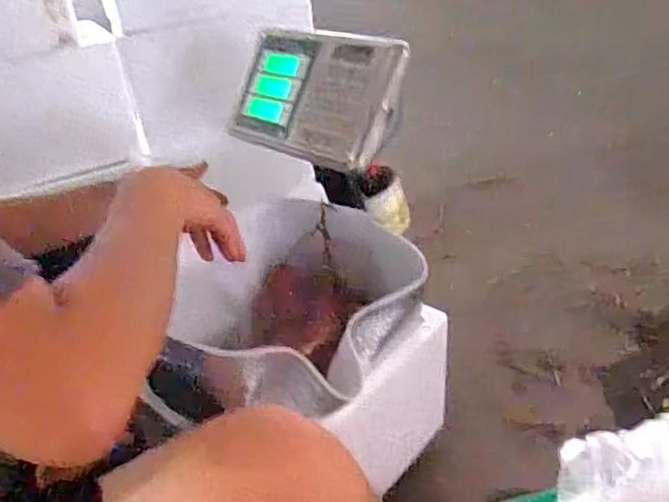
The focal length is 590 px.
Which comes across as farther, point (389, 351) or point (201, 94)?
point (201, 94)

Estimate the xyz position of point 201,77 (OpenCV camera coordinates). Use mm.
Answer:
(-252, -328, 1114)

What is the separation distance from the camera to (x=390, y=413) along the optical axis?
0.784 metres

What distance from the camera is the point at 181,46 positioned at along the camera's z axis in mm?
1077

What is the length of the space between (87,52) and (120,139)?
0.164m

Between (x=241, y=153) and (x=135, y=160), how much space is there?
0.667 ft

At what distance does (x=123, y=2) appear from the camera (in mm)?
1005

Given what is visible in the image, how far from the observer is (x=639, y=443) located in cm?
54.0

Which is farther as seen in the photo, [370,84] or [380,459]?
[380,459]

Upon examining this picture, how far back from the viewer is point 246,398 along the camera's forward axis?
1.979 feet

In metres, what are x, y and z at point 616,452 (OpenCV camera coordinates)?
(0.239, 0.170, 0.515)

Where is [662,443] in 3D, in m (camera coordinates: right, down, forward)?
(0.287, 0.169, 0.534)

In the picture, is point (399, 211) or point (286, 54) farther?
point (399, 211)

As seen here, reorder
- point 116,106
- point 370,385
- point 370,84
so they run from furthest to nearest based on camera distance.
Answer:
point 116,106
point 370,385
point 370,84

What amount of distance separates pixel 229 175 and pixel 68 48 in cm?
37.0

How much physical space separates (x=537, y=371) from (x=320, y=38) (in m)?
0.802

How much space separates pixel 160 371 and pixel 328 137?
32.7 cm

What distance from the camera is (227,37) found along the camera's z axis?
1094 mm

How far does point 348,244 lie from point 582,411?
1.954 ft

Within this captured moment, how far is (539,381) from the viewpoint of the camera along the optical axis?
1.187m

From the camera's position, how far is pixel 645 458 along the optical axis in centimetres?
50.9

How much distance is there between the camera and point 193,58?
1.096m

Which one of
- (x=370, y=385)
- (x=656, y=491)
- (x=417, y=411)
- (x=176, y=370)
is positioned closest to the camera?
(x=656, y=491)
